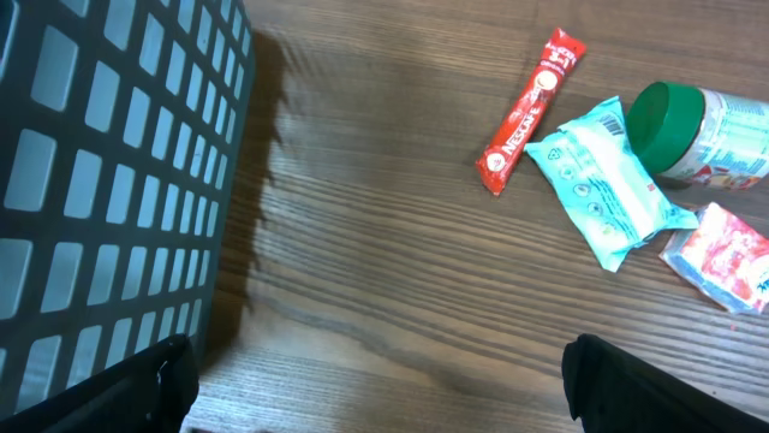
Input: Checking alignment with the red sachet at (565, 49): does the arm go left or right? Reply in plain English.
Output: Measured against the claw, the red sachet at (565, 49) lies right.
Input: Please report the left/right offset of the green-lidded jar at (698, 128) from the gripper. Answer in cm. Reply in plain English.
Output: Relative to the jaws, the side-to-side position of the green-lidded jar at (698, 128) is 21.6 centimeters right.
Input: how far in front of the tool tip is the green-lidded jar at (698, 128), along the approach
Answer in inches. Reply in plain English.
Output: The gripper's remaining advance to be level with the green-lidded jar at (698, 128) is 7.7 inches.
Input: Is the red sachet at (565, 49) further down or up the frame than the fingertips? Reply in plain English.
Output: In the frame, the red sachet at (565, 49) appears further up.
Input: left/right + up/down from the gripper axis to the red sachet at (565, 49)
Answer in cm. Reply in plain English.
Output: The sideways and vertical offset from the gripper's axis to the red sachet at (565, 49) is 15.5 centimeters right and 5.4 centimeters up.
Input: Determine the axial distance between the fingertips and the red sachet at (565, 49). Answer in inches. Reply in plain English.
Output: Only counting the approach direction, the red sachet at (565, 49) is forward of the fingertip plane by 11.5 inches.
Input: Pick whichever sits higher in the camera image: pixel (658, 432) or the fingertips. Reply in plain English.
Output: In the camera image, the fingertips appear higher than pixel (658, 432).
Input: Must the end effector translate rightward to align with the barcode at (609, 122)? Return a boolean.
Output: True
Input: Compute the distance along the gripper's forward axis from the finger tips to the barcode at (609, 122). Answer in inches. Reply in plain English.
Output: Projected onto the approach axis, the distance from the fingertips to the barcode at (609, 122) comes to 9.2 inches.
